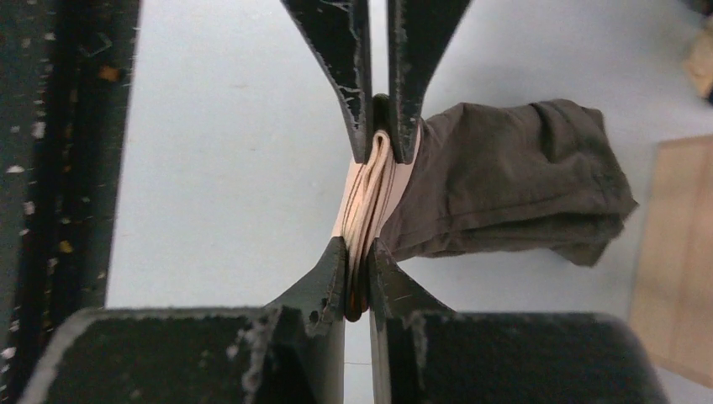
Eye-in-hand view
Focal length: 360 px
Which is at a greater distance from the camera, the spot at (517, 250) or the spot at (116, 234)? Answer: The spot at (517, 250), I'd say.
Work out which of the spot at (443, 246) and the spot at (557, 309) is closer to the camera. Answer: That's the spot at (443, 246).
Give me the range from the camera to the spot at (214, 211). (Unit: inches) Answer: 7.5 inches from the camera.
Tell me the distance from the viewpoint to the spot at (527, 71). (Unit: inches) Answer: 9.4 inches, roughly.
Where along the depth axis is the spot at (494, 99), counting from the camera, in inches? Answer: The depth is 9.2 inches.
